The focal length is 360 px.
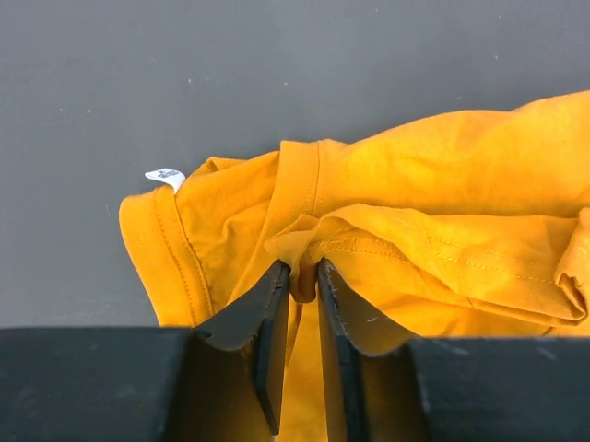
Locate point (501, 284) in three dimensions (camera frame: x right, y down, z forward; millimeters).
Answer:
(90, 28, 159)

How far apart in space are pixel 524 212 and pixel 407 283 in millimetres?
71

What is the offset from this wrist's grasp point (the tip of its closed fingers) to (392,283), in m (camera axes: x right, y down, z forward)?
(0.040, 0.008, 0.012)

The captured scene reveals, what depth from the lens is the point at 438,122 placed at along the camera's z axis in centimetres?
17.2

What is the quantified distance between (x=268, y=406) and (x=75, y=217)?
169 mm

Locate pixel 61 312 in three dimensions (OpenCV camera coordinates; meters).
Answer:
(-0.124, 0.047, 0.185)

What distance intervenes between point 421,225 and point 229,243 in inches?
3.47

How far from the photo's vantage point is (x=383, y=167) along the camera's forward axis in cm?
16.7

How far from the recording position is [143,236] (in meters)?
0.161

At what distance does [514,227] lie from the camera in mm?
165

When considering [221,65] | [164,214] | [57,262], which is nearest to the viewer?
[164,214]

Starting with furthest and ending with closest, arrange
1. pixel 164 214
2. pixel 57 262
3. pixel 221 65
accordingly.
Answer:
1. pixel 221 65
2. pixel 57 262
3. pixel 164 214

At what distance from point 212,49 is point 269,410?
7.88 inches

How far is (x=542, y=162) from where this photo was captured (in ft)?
0.557

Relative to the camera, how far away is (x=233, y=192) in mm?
169

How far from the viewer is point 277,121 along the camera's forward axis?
20.8 cm

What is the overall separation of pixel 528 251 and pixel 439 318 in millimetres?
51

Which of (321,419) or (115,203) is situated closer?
(321,419)

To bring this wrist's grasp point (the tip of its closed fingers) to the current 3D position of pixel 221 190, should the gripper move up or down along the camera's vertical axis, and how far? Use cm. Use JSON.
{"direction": "up", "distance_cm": 3.4}

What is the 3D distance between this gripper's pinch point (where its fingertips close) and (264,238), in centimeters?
2.5

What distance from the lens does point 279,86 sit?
0.211 metres

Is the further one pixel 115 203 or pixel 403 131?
pixel 115 203

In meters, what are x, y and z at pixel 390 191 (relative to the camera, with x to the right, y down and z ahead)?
(0.043, -0.014, 0.170)

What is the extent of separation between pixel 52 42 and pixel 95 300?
0.485 feet

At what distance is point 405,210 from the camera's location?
6.30 inches

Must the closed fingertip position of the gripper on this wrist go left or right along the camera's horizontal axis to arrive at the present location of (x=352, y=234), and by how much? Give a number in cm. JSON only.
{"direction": "right", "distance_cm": 2.3}

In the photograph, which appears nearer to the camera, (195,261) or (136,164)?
(195,261)
